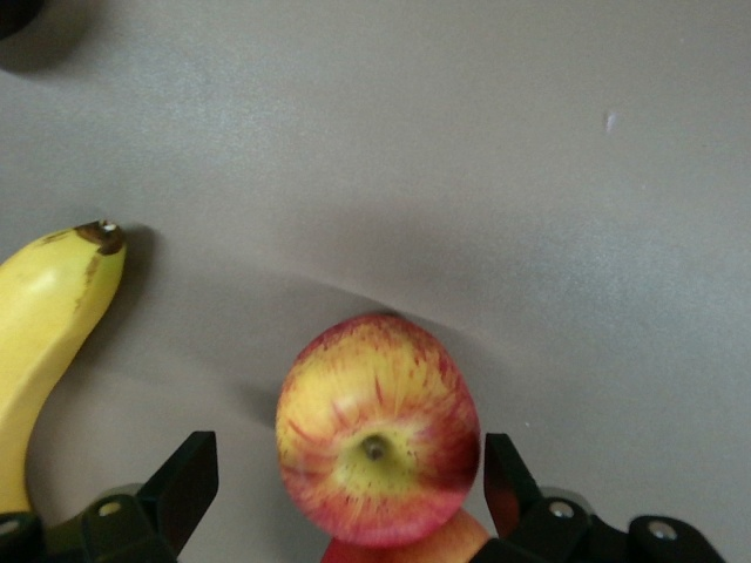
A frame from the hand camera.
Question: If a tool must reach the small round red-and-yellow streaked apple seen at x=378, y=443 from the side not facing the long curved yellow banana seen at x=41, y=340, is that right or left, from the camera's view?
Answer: right

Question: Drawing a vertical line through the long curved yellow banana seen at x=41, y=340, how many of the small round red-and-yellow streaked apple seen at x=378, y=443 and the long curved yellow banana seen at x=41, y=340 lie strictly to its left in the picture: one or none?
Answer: none

